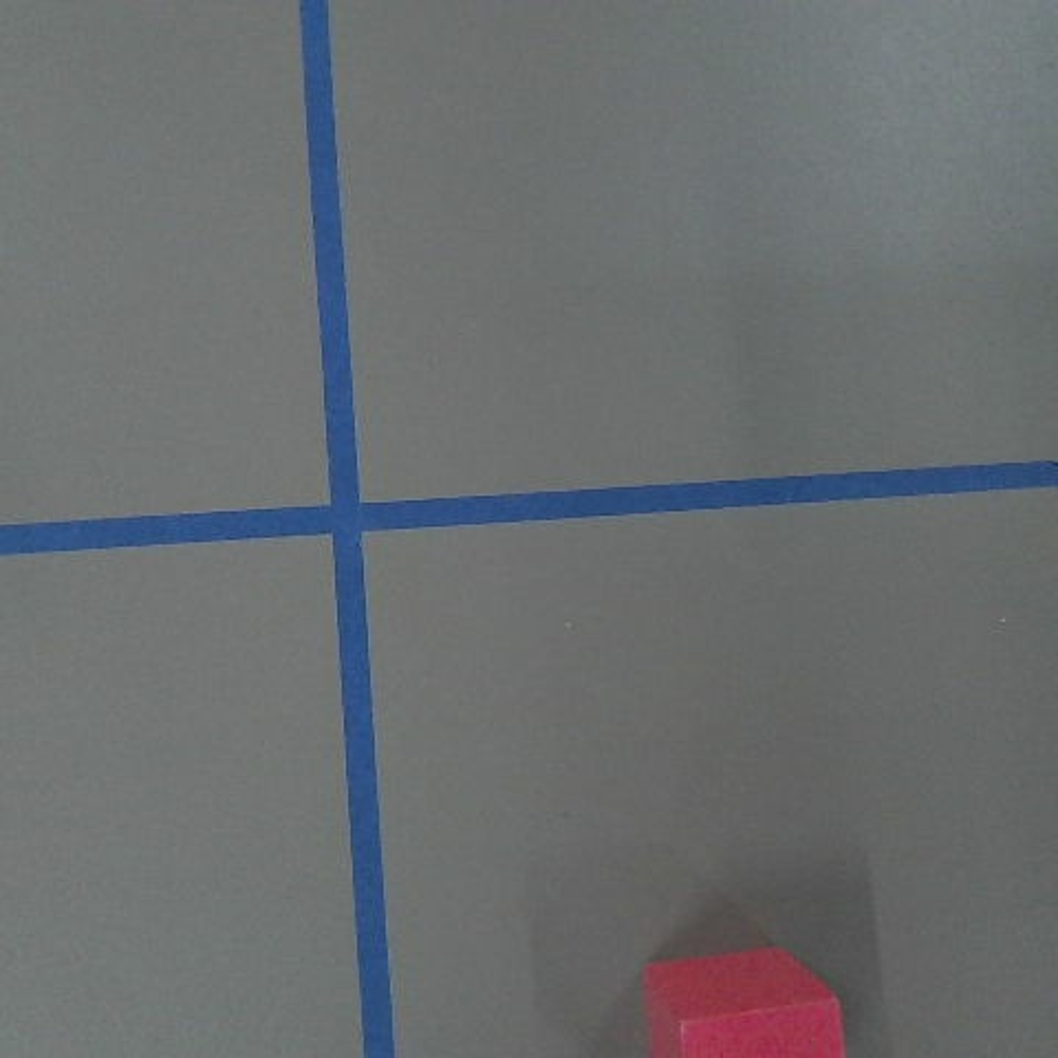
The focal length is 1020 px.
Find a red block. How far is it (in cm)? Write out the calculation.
Position in the image: (746, 1003)
Endpoints: (646, 1002), (836, 1002)
Span in pixels = 836 - 646 = 190 px
Physical span ≈ 6.1 cm
Depth = focal length * physical span / span in pixels = 1020 * 6.1 / 190 = 32.7 cm
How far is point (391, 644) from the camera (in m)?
0.353
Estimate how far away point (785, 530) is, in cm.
37.2
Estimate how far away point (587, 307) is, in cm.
37.0
